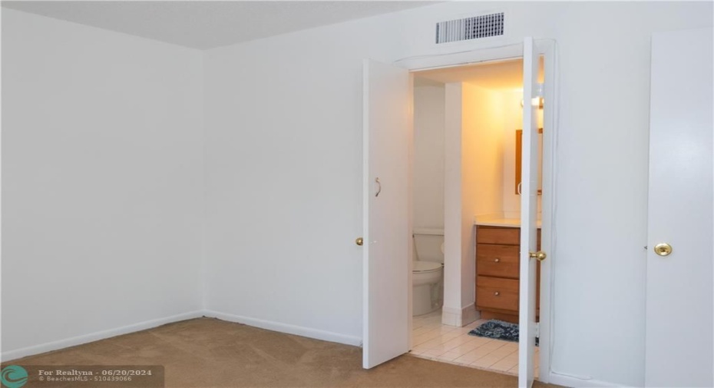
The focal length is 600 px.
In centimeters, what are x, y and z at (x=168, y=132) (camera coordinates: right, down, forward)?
(-151, -49, 482)

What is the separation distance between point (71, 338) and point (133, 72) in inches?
77.6

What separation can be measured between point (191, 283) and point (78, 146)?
1.46 meters

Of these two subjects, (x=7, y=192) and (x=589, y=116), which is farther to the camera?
(x=7, y=192)

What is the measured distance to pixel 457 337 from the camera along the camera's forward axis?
4.46 m

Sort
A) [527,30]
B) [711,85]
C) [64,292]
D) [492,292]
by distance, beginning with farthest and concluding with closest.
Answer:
1. [492,292]
2. [64,292]
3. [527,30]
4. [711,85]

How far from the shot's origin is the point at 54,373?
354 cm

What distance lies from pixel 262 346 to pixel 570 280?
2071 mm

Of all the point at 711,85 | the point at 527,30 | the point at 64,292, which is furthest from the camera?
the point at 64,292

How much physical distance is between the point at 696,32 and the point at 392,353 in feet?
8.00

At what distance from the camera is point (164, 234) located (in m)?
4.80

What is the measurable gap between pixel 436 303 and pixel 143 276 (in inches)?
99.9

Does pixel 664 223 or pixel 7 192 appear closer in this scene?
pixel 664 223

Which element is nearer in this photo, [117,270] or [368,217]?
[368,217]

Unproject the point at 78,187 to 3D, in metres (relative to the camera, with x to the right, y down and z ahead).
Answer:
(-1.95, -0.05, 4.21)

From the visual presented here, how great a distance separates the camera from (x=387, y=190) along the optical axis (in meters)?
3.70

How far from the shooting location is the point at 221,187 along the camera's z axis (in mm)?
4980

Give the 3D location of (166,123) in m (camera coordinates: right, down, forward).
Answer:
(-1.52, -0.56, 4.81)

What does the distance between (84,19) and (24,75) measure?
0.55m

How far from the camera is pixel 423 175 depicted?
589cm

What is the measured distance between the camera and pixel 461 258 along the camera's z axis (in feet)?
16.1

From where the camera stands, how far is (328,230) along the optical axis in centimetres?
432

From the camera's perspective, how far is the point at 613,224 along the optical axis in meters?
3.20
